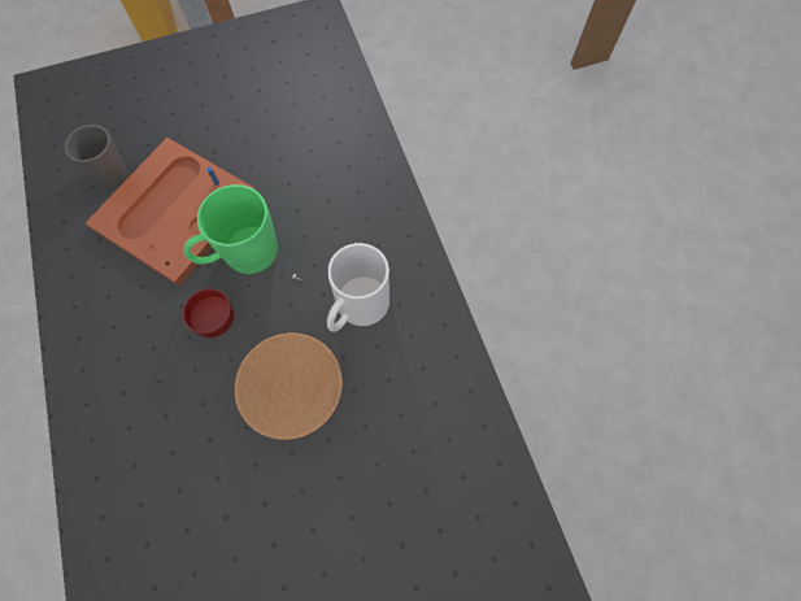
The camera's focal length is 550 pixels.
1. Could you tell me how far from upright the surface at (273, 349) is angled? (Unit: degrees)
45
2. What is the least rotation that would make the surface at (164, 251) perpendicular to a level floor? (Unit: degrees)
90
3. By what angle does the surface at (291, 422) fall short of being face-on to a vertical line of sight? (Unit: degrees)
41
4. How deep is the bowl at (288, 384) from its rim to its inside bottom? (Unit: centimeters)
3.6
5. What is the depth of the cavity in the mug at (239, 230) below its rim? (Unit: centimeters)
10.8
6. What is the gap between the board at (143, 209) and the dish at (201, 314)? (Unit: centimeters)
4.2
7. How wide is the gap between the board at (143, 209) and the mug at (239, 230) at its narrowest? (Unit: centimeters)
1.2
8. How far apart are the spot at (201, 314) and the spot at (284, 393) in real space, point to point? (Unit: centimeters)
17.8
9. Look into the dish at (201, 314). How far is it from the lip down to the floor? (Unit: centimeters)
2.4
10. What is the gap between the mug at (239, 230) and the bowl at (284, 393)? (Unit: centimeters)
11.9
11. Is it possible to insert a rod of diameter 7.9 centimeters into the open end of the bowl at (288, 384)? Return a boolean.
True
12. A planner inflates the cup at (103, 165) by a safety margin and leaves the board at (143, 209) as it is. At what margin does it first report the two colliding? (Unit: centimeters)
1.6
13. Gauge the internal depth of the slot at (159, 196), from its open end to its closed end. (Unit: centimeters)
1.2
